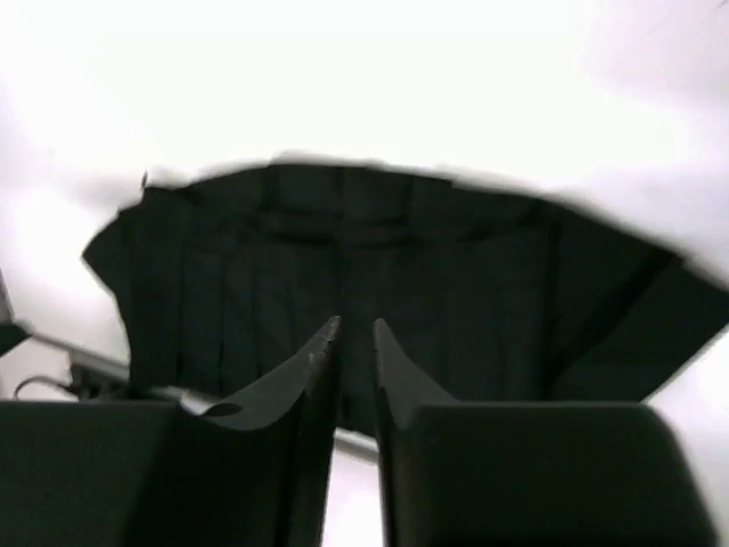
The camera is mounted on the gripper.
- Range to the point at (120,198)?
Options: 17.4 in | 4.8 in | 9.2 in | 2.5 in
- 17.4 in
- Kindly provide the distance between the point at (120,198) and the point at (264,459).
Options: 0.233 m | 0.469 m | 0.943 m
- 0.469 m
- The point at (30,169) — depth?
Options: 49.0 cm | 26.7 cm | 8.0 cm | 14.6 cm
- 49.0 cm
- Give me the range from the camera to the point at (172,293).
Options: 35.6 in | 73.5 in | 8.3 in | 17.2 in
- 17.2 in
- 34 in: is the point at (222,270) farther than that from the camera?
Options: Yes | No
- No
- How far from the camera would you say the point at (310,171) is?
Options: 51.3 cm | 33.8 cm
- 33.8 cm
